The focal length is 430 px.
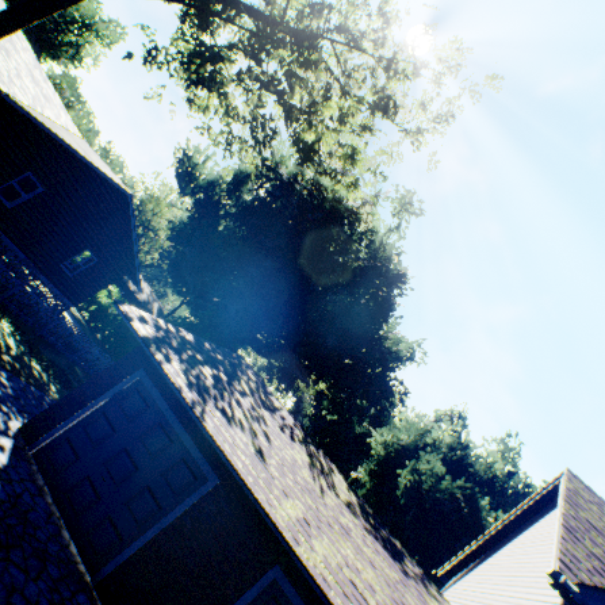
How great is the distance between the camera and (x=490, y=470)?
4542 cm

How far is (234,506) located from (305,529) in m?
1.62

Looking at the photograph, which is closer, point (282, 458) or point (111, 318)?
point (282, 458)

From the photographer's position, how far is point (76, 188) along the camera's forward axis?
2002cm

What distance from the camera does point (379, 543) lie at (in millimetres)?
11292

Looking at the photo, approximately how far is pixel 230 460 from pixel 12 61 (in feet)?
59.8

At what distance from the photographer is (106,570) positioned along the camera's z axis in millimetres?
8470

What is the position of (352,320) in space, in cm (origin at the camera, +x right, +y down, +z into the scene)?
(489, 179, 4215)

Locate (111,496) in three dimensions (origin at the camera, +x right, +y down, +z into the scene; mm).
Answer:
(-4116, 4190, 9262)

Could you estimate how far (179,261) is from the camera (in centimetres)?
3688

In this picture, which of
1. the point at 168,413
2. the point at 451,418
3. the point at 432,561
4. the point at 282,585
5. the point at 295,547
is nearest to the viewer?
the point at 295,547

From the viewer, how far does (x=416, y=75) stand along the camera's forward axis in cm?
1515

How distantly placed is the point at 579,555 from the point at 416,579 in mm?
4231

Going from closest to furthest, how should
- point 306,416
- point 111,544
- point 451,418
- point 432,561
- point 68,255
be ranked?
point 111,544 → point 68,255 → point 432,561 → point 451,418 → point 306,416

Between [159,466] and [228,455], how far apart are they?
229 cm

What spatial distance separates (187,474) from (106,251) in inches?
679

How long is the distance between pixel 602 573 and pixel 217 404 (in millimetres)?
8933

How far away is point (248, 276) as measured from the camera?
3787cm

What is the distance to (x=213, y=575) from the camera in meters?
8.30

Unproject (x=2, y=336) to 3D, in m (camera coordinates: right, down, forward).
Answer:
(-9.42, 1.09, 13.64)

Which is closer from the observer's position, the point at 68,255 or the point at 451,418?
the point at 68,255

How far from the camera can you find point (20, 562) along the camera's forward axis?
689 cm

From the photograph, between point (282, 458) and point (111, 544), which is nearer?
point (111, 544)
